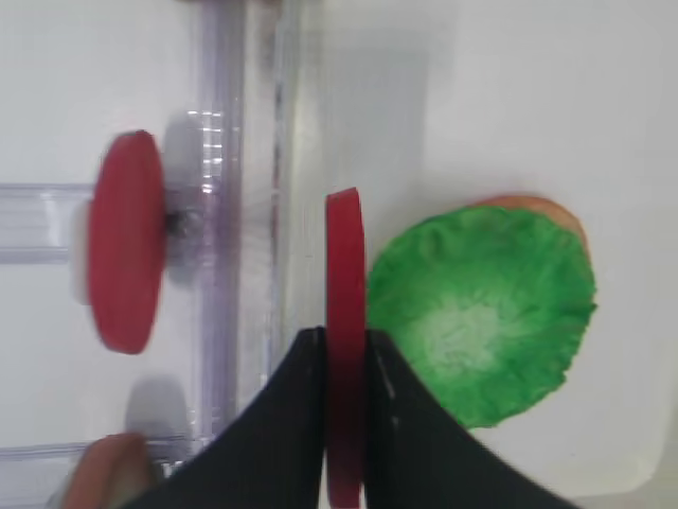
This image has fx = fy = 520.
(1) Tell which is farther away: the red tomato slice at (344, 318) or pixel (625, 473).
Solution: Pixel (625, 473)
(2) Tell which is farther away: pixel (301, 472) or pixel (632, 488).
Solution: Pixel (632, 488)
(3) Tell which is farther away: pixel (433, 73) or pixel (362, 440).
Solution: Pixel (433, 73)
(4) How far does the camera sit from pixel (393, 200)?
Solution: About 244 millimeters
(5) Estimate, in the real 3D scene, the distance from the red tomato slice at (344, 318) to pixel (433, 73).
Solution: About 157 millimeters
